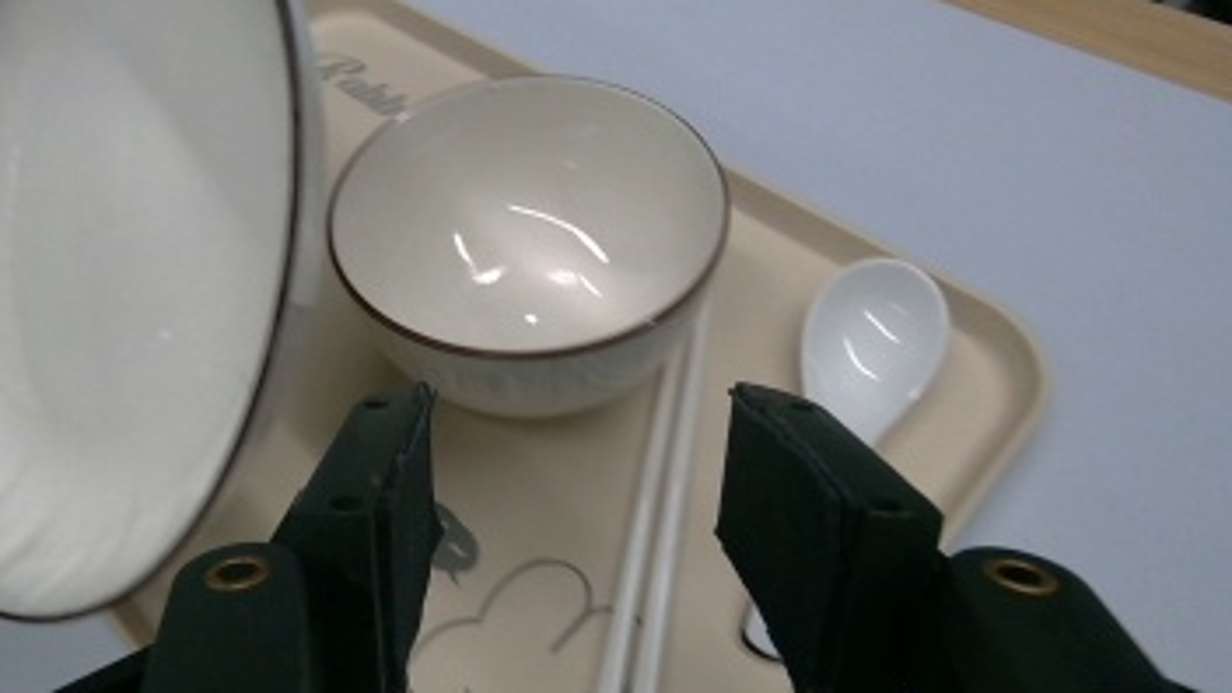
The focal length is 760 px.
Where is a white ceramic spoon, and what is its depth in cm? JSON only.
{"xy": [869, 341], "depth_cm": 24.2}
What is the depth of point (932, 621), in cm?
7.1
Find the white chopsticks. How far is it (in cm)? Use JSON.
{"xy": [649, 575], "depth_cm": 22.3}
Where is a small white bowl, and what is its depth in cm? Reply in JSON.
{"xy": [526, 236], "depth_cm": 26.6}
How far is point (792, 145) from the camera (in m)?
0.317
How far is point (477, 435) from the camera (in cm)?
25.4
